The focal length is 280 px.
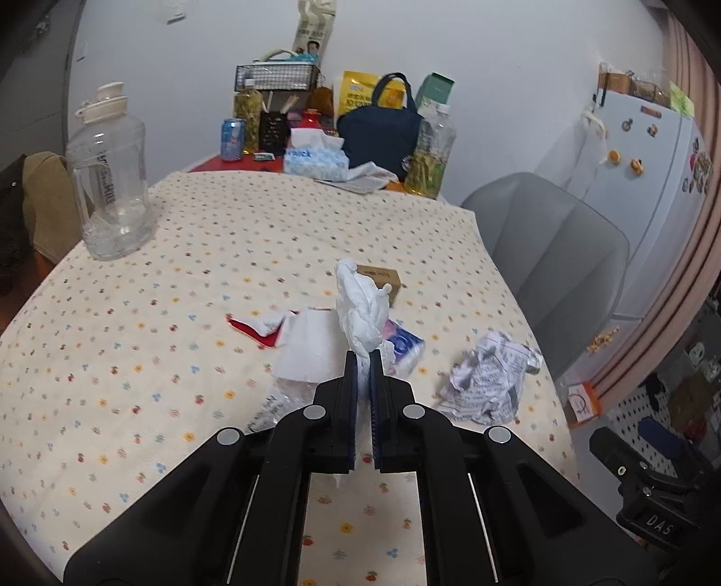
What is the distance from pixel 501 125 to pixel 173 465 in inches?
48.77

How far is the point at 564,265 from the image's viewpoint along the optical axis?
1.683ft

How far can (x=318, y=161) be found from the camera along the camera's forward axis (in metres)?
0.53

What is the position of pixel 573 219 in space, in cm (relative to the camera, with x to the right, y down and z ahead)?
(51.9, -16.7, 51.3)

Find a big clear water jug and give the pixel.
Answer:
(111, 180)

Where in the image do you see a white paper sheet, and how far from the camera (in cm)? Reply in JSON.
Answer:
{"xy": [307, 350], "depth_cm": 15.4}

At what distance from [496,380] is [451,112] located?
99.2 cm

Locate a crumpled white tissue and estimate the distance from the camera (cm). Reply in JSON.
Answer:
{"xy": [363, 307], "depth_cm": 12.2}

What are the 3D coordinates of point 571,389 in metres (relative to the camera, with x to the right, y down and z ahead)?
(1.041, 0.499, 1.007)

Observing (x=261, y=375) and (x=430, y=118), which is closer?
(x=261, y=375)

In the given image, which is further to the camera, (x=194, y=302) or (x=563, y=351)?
(x=563, y=351)

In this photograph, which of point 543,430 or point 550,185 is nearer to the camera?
point 543,430

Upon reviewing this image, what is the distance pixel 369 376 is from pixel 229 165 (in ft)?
2.24

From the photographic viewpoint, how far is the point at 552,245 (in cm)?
55.2

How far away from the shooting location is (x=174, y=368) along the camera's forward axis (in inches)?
7.09

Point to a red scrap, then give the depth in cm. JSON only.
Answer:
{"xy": [249, 331], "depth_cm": 22.5}

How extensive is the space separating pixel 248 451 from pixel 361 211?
44.8 cm

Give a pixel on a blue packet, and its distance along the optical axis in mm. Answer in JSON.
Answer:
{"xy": [403, 347], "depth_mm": 225}

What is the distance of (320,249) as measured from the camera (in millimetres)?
349

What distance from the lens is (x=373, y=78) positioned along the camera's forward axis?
0.64 metres

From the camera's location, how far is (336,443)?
6.9 cm

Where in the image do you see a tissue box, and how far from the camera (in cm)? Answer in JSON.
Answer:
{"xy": [316, 160], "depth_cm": 53.1}

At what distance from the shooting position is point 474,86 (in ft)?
2.47
